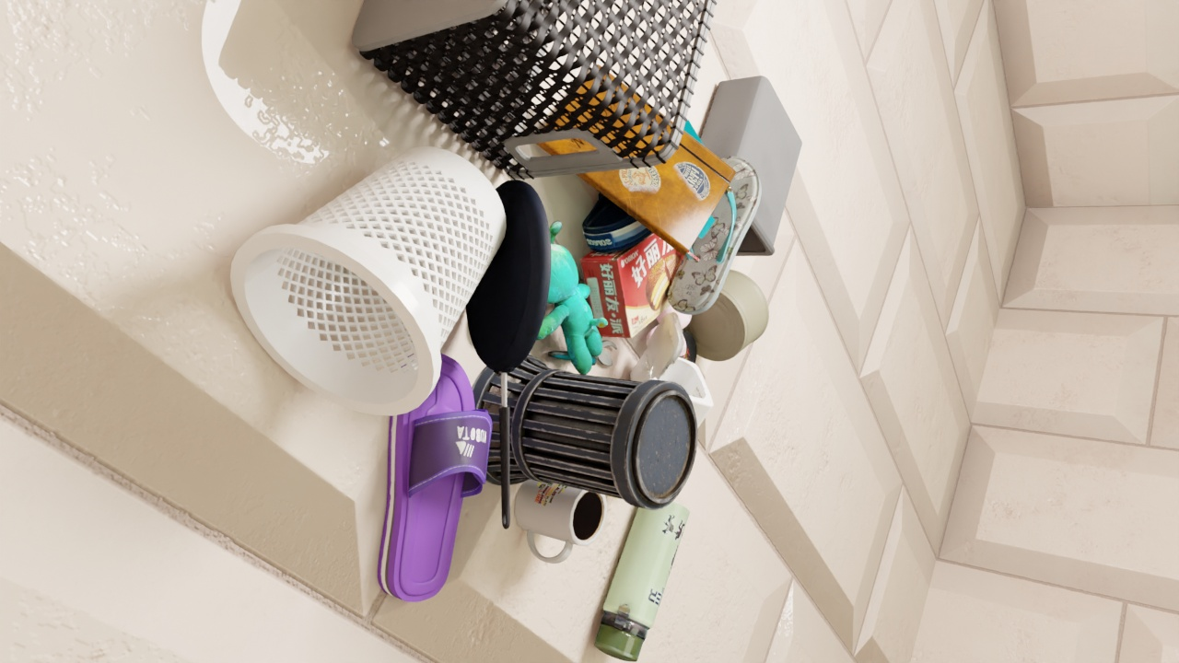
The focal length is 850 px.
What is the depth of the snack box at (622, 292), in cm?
118.1
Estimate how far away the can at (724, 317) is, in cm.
130.6
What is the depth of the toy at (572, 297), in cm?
103.6
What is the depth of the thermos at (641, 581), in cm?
122.4
